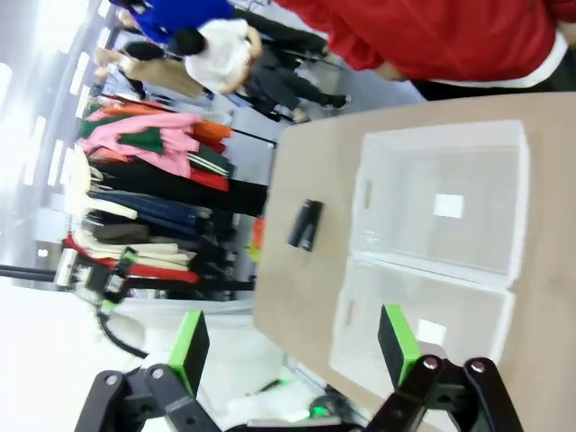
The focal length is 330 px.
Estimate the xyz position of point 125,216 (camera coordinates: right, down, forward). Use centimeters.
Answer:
(-83.8, -2.3, 153.4)

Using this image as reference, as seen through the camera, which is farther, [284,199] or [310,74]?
[310,74]

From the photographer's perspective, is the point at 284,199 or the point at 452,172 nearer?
the point at 452,172

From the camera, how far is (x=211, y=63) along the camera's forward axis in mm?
1787

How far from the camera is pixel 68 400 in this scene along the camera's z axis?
108.4cm

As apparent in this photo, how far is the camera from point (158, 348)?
5.190 ft

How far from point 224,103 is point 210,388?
2.909 metres

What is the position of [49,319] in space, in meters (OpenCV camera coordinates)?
(-1.131, 0.463, 1.194)

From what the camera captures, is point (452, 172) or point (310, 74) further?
point (310, 74)

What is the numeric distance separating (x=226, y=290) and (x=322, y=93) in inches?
63.96

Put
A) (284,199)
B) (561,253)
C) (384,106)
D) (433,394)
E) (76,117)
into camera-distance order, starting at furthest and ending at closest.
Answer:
(76,117), (384,106), (284,199), (561,253), (433,394)

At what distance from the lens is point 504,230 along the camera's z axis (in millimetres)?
398

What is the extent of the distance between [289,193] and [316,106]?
4.847ft

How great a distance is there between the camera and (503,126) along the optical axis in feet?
1.144

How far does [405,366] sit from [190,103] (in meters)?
4.017

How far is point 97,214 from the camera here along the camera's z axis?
1.540 metres

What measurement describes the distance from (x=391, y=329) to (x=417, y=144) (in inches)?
18.49

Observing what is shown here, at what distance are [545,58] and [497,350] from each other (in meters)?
0.477

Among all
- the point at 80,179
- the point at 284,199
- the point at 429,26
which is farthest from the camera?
the point at 80,179

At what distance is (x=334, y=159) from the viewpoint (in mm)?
731

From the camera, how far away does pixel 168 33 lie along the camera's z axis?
1863 mm

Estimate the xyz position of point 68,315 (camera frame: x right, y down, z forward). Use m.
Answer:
(-1.090, 0.469, 1.312)

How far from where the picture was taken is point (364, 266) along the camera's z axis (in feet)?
1.869
